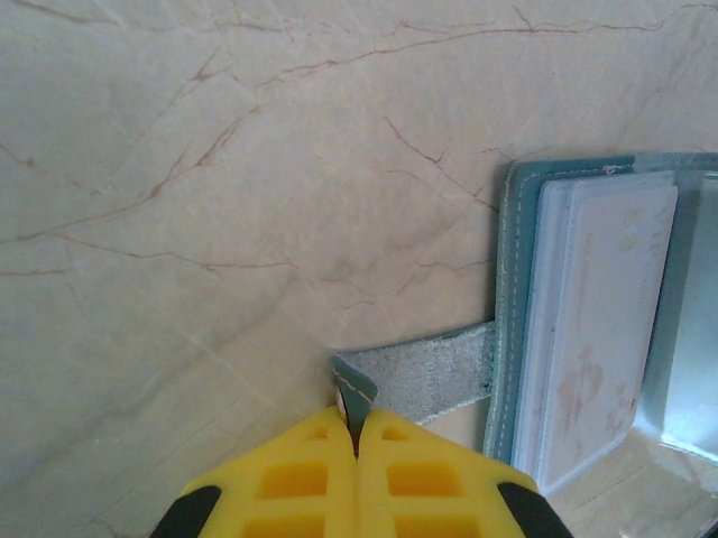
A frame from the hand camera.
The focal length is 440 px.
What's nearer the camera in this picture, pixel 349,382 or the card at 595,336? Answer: pixel 349,382
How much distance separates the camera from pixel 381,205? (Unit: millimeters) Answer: 88
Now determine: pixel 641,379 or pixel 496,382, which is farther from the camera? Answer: pixel 641,379
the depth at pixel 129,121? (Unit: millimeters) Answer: 61
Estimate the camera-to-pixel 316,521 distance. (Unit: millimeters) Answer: 57
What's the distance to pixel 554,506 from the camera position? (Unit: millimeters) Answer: 162
